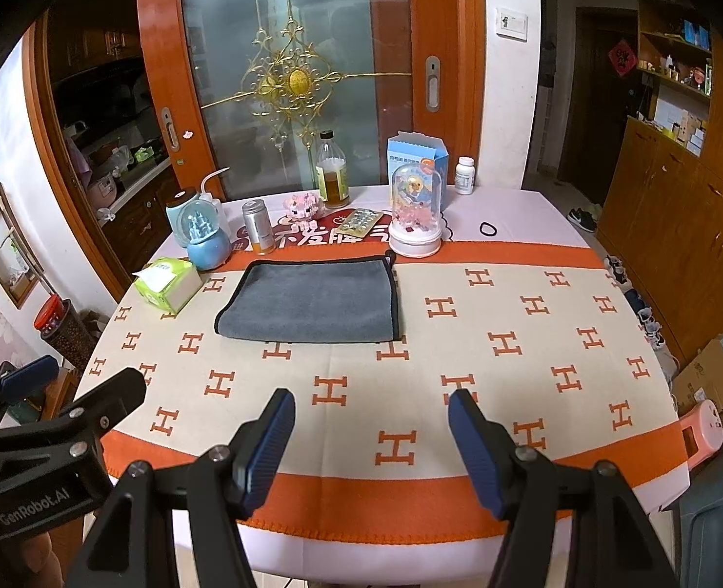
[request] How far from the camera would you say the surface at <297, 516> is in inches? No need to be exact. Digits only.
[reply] 10
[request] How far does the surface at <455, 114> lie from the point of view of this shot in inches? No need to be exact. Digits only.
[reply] 27
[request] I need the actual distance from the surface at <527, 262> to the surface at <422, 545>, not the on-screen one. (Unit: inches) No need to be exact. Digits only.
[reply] 21
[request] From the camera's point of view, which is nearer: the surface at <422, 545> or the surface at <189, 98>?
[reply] surface at <422, 545>
